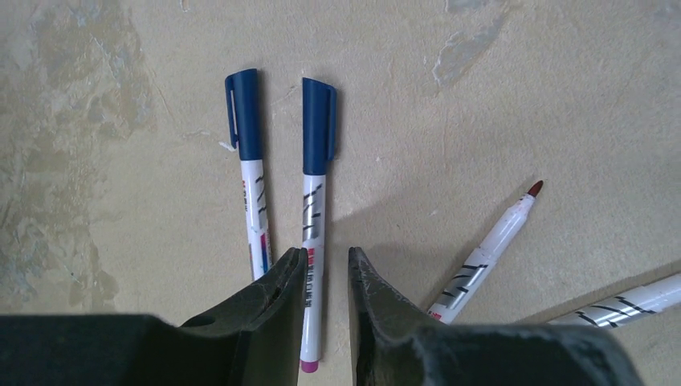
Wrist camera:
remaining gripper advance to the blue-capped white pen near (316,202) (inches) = 0.9
